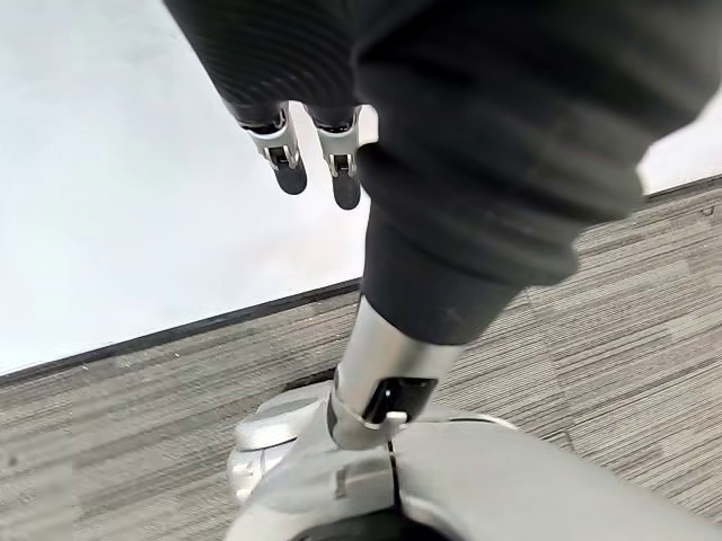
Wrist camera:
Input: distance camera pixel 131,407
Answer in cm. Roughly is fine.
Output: It's 51 cm away.
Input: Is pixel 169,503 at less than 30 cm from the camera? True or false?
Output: False.
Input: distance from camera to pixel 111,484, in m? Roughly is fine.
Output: Roughly 0.49 m from the viewpoint.
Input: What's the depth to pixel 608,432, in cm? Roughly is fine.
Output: It's roughly 65 cm from the lens.
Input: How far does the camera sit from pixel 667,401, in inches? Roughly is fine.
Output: Looks like 27 in.
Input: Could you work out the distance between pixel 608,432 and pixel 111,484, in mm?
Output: Roughly 813 mm.
